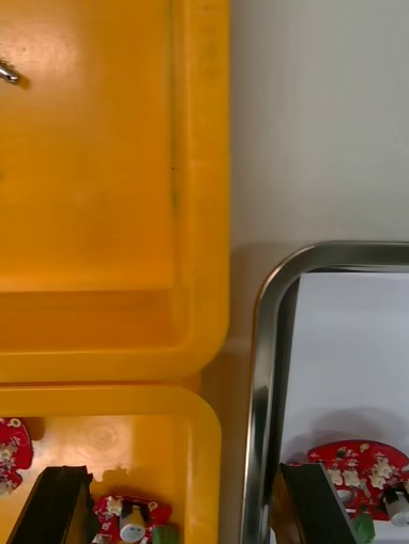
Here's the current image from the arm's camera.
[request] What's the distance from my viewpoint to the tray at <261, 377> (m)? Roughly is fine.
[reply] 0.23 m
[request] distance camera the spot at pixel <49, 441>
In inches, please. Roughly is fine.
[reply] 10 in
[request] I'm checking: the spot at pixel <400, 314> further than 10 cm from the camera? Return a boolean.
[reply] true
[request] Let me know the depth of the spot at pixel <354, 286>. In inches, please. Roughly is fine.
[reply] 10 in
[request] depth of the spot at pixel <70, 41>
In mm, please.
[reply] 201 mm
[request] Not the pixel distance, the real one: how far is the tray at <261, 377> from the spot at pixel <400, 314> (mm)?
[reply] 94 mm
